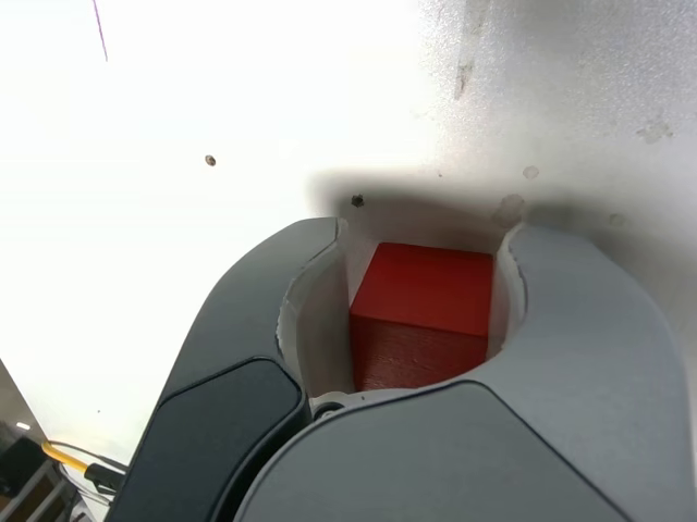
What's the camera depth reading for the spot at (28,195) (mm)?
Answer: 204
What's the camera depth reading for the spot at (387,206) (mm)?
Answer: 147
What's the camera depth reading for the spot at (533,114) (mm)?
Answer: 116
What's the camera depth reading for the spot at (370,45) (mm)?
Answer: 119
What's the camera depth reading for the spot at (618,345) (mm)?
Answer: 66
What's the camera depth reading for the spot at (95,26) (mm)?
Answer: 142
